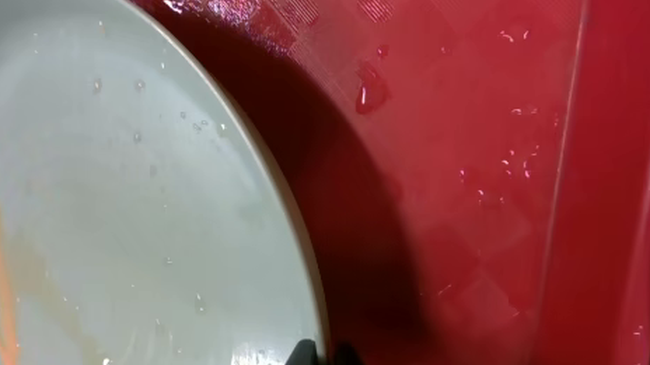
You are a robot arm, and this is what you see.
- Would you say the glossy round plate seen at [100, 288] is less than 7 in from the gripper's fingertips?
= yes
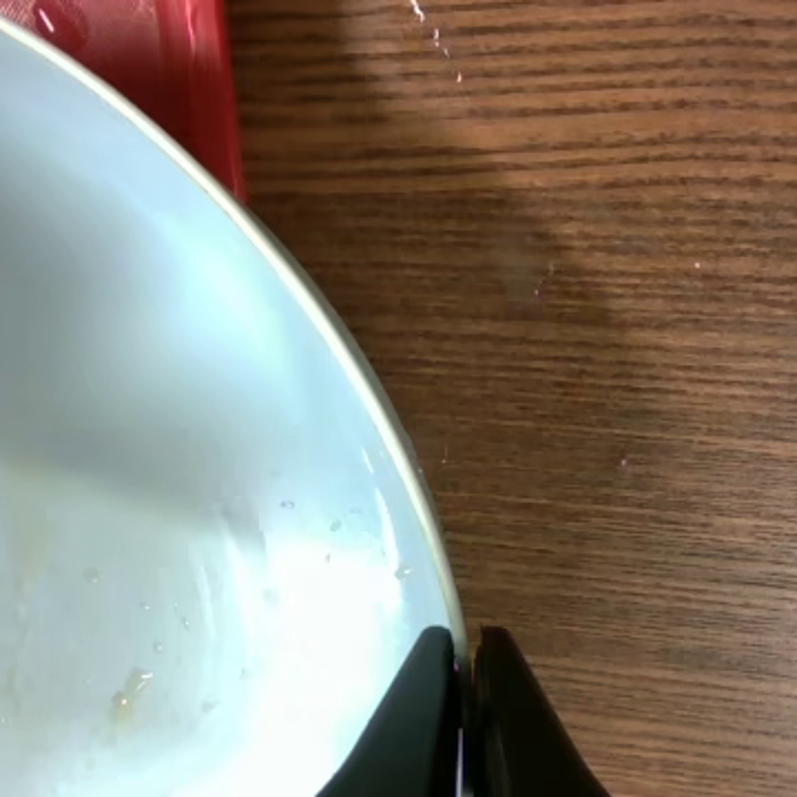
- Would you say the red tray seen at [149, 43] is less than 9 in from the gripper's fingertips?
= yes
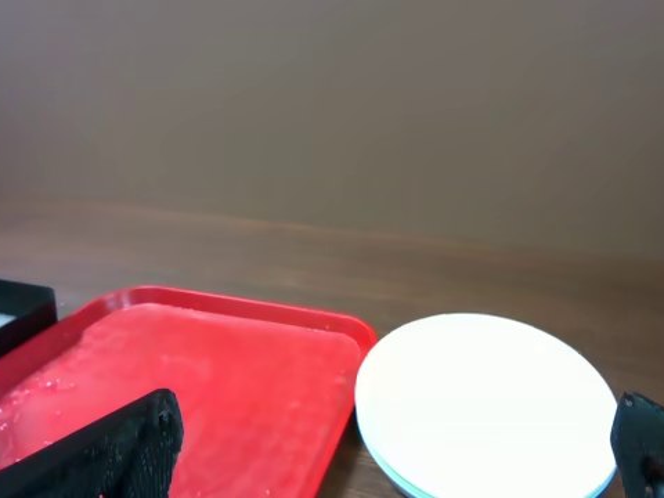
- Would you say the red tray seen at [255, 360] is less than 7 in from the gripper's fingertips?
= no
